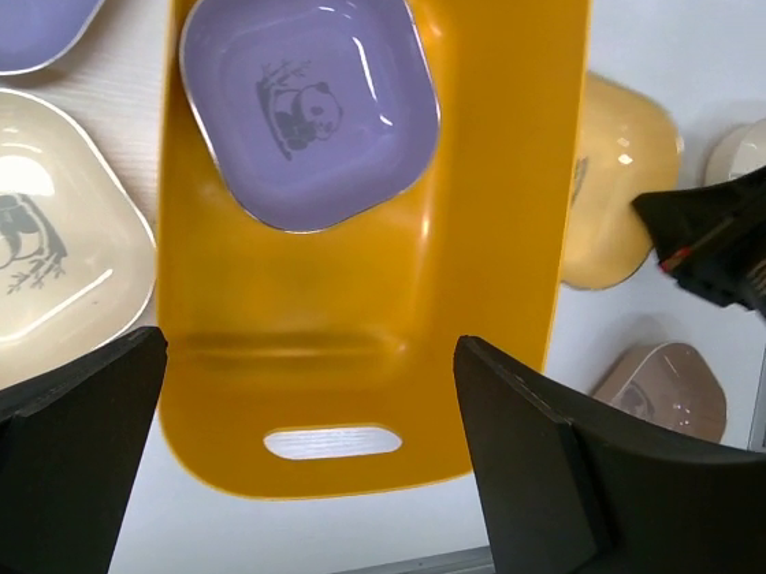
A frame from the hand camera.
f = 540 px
- Select the object farther from the gripper's fingertips: the lavender plate @ <308, 79> or the yellow plate @ <631, 144>.
- The yellow plate
- Say right or left: which way should the cream plate @ <22, 246> move to be centred horizontally in this photo?
- Right
- Toward the yellow plate @ <631, 144>, does the cream plate @ <22, 246> need to move up or down in the image?
- Up
- If we drive the gripper forward 7 cm, do the fingertips stop short of the point where they'd be even with the cream plate @ <22, 246>?
- Yes
